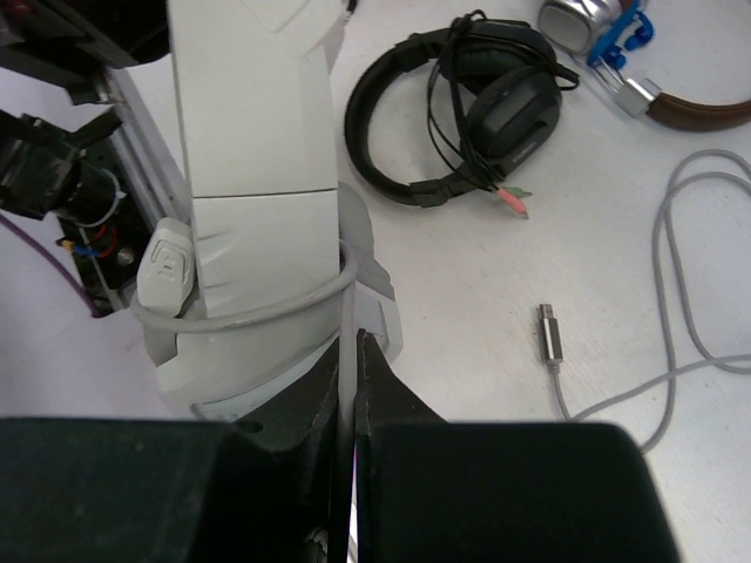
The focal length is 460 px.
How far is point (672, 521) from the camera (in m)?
0.329
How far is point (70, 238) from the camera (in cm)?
49.4
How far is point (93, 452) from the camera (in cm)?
3.3
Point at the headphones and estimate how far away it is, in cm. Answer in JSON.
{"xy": [499, 59], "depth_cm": 34.3}
